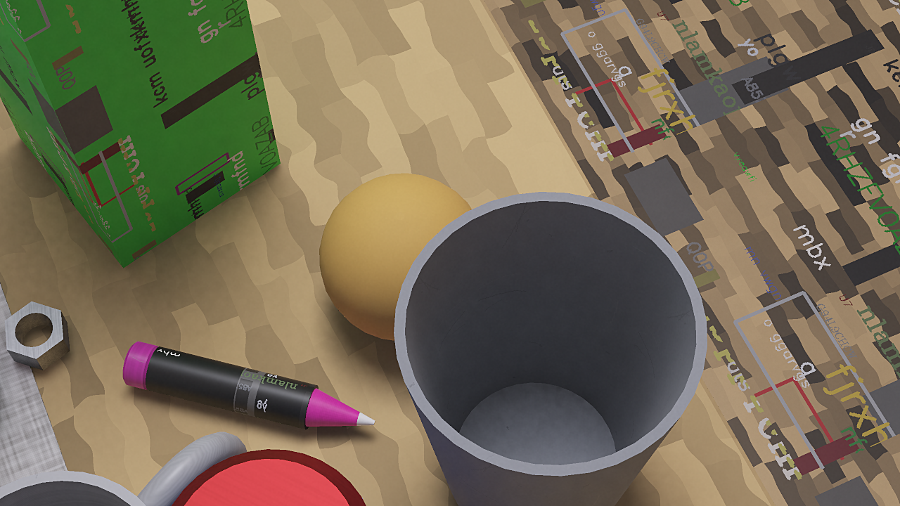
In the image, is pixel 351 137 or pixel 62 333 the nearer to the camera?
pixel 62 333

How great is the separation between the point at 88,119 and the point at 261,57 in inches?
5.13

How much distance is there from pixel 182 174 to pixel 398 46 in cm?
11.0

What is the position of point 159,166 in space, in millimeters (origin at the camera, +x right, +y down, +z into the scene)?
(-98, -29, 512)

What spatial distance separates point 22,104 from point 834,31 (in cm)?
115.4

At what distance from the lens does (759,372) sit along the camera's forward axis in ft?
4.420

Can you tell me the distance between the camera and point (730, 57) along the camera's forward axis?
4.938 ft

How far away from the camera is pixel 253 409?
0.508 metres

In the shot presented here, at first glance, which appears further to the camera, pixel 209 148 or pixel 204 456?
pixel 209 148

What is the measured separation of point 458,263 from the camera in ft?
1.456

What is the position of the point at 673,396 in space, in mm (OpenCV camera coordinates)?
(63, 40, 428)

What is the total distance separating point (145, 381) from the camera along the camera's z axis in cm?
51.2

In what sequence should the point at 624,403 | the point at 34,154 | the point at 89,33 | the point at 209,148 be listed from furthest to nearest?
1. the point at 34,154
2. the point at 209,148
3. the point at 624,403
4. the point at 89,33

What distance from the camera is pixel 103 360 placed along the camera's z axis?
529 millimetres

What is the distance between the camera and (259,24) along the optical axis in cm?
59.5

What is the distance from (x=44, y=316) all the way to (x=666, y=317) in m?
0.220

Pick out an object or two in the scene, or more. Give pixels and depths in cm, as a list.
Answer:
- marker (235, 388): 50.7 cm

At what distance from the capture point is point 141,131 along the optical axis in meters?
0.491
